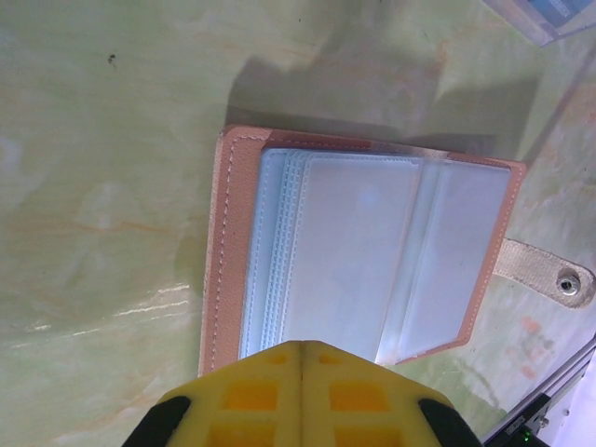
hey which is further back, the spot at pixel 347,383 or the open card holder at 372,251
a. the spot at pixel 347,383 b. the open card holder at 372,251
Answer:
b
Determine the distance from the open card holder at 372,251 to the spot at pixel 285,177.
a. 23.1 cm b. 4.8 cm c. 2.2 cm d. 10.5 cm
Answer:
b
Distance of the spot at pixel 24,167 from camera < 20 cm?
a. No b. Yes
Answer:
b
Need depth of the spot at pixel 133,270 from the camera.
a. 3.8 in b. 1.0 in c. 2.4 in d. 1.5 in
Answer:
a
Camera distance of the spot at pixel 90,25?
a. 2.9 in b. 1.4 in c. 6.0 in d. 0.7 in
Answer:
a
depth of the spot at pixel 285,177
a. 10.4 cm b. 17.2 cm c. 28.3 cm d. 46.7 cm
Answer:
a
